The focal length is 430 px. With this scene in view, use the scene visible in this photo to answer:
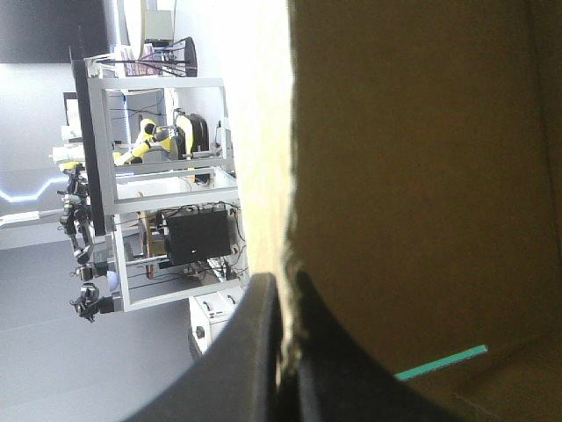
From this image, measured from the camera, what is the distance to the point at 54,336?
265.9 cm

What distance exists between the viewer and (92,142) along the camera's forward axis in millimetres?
1480

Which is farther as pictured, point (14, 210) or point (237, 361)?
point (14, 210)

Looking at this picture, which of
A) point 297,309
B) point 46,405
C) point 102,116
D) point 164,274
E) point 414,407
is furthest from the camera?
point 164,274

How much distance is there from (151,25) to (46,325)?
256.3 centimetres

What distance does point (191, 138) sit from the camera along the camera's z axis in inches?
150.40

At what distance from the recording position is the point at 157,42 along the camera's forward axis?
12.764ft

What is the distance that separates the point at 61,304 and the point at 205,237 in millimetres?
1109

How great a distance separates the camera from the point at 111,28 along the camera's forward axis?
381.0cm

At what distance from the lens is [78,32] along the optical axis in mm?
3736

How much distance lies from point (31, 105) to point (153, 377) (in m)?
2.65

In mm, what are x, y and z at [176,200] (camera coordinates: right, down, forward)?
(-418, 44, 1792)

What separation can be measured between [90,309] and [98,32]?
2.52m

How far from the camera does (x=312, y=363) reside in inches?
2.92

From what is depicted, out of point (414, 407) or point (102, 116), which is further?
point (102, 116)

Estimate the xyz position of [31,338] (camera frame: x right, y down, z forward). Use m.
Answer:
(-1.476, 0.892, 2.631)

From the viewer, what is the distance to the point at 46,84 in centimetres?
378.5
